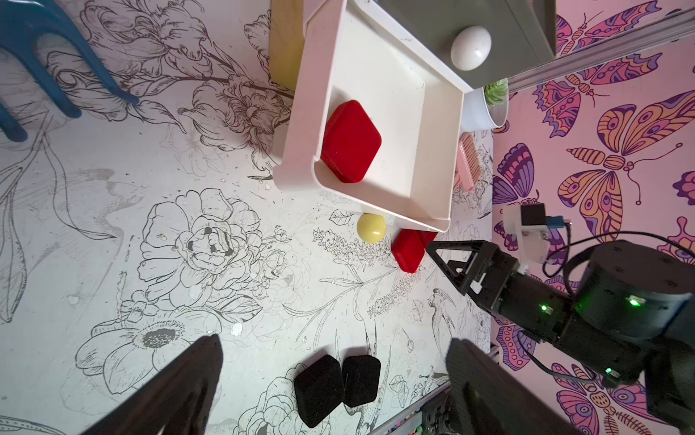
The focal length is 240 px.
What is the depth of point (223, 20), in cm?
25.1
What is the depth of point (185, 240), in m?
0.226
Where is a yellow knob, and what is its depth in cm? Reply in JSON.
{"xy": [370, 224], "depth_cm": 23.1}
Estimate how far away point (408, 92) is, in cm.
28.9
